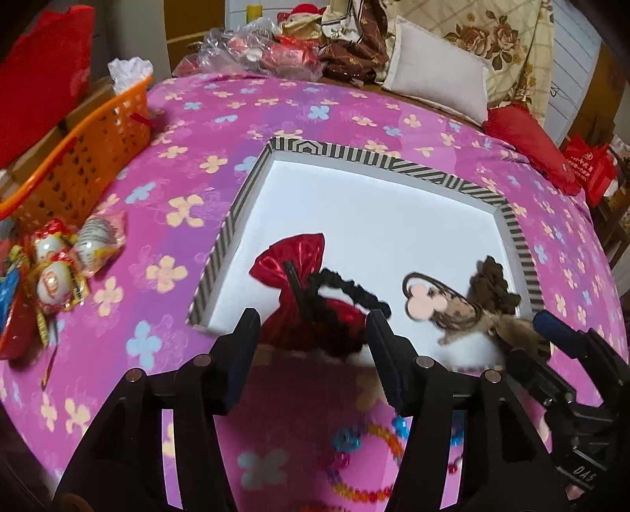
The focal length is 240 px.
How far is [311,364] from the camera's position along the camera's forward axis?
169 mm

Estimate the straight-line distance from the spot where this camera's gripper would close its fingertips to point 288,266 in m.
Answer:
0.07

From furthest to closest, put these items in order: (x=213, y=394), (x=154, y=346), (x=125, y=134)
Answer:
(x=125, y=134)
(x=154, y=346)
(x=213, y=394)

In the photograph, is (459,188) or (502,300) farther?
(459,188)

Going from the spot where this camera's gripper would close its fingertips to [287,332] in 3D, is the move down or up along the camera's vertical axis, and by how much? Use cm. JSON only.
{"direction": "down", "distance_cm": 2.0}

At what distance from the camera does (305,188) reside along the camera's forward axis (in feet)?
0.86

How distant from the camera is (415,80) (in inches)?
23.01

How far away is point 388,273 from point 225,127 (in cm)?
33.2

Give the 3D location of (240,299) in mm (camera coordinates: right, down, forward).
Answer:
(-58, 34, 190)

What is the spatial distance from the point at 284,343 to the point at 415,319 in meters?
0.11

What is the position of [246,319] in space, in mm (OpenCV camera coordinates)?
(-30, 28, 107)

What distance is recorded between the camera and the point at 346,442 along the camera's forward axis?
0.447ft

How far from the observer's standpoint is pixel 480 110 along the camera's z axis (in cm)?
57.8

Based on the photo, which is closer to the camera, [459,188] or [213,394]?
[213,394]

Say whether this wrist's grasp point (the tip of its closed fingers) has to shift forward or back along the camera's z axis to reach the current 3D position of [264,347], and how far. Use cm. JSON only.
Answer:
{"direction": "forward", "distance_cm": 4.3}

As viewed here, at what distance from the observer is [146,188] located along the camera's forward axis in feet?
0.83

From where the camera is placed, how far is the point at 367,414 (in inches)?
5.91

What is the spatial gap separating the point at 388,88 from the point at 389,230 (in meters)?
0.66

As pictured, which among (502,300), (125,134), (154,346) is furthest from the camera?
(125,134)

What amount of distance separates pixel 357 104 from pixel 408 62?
1.413 ft

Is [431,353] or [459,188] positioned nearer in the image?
[431,353]

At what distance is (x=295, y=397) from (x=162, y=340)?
116 mm

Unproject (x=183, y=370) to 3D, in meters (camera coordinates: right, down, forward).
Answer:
(-0.044, 0.039, 0.069)

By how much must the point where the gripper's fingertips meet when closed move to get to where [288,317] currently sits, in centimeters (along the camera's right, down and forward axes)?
(-1.7, 0.9, 4.3)

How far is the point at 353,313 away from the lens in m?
0.18

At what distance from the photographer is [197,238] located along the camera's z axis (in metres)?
0.22
